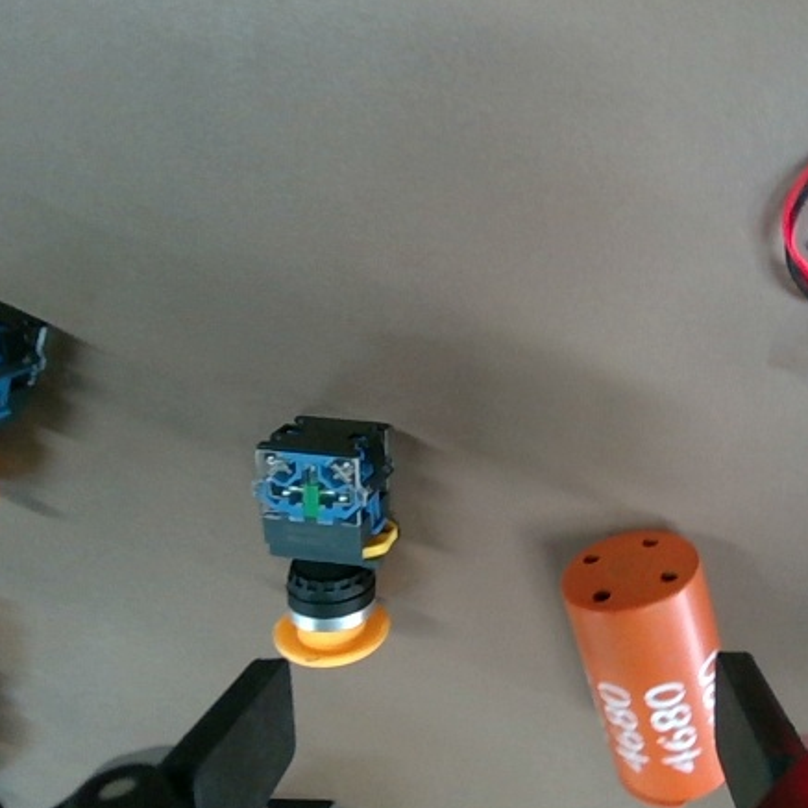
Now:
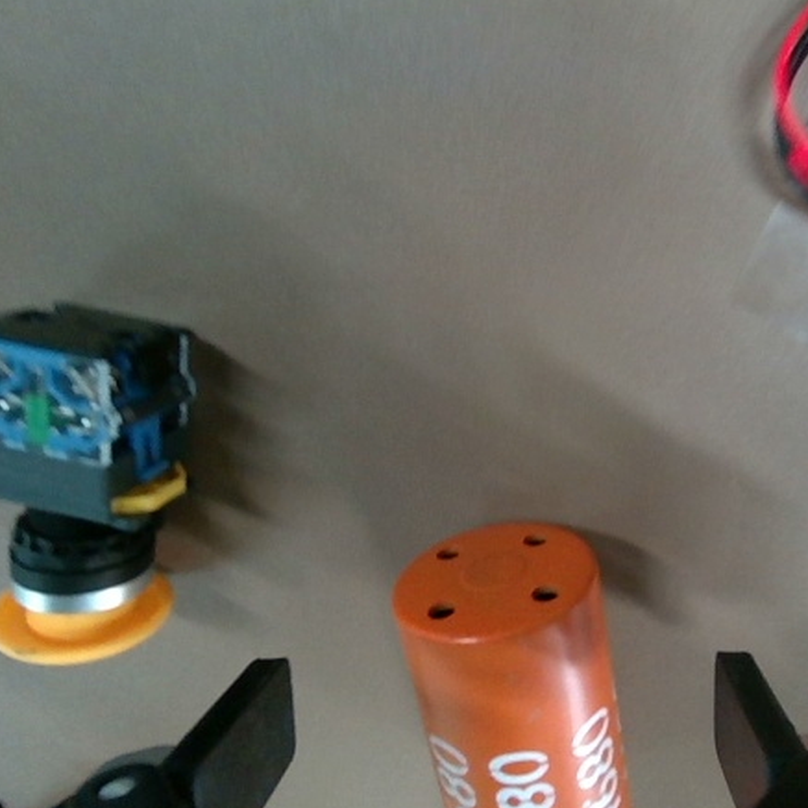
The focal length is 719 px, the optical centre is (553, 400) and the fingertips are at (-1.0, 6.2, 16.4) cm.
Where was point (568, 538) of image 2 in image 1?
[674, 538]
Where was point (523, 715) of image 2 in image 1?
[664, 659]
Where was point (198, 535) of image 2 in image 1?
[400, 568]
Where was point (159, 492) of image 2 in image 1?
[385, 541]
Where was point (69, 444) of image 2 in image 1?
[334, 514]
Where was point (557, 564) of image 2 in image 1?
[671, 556]
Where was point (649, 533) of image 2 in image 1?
[729, 528]
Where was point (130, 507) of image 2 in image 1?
[371, 553]
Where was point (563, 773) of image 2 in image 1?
[694, 697]
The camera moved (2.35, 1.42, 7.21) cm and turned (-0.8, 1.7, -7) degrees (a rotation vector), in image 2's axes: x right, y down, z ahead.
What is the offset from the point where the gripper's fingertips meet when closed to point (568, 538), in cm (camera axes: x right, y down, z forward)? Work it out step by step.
Match in image 1: (674, 538)
Lens distortion: small
Without the rotation = (674, 538) rotated by (0.8, -1.7, 7) degrees = (635, 539)
Disparity in x = 635 - 568 = 67 px
Pixels from centre = 635 - 553 = 82 px
Depth = (focal length * move right - pixels from centre * move ahead) / disparity = (719 * 2.35 - 82 * 7.21) / 67 = (1689.65 - 591.22) / 67 = 1098.43 / 67 = 16.4 cm
Right of the camera = (x - centre x) * depth / focal length = (568 - 553) * 16.4 / 719 = 0.3 cm
Down from the camera = (y - centre y) * depth / focal length = (538 - 400) * 16.4 / 719 = 3.1 cm
From the fingertips = (right, down, depth) - fingertips = (0.3, 3.1, 16.4) - (-1.0, 6.2, 16.4) = (1.3, -3.1, 0.0) cm
Is that point where the fingertips would close? no
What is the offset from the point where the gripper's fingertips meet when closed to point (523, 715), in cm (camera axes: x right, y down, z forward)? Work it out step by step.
Match in image 1: (664, 659)
Lens distortion: small
Without the rotation = (664, 659) rotated by (0.8, -1.7, 7) degrees = (610, 657)
Disparity in x = 610 - 523 = 87 px
Pixels from centre = 610 - 553 = 57 px
Depth = (focal length * move right - pixels from centre * move ahead) / disparity = (719 * 2.35 - 57 * 7.21) / 87 = (1689.65 - 410.97) / 87 = 1278.68 / 87 = 14.7 cm
Right of the camera = (x - centre x) * depth / focal length = (523 - 553) * 14.7 / 719 = -0.6 cm
Down from the camera = (y - centre y) * depth / focal length = (715 - 400) * 14.7 / 719 = 6.4 cm
From the fingertips = (right, down, depth) - fingertips = (-0.6, 6.4, 14.7) - (-1.0, 6.2, 16.4) = (0.4, 0.2, -1.7) cm
Is that point where the fingertips would close? yes
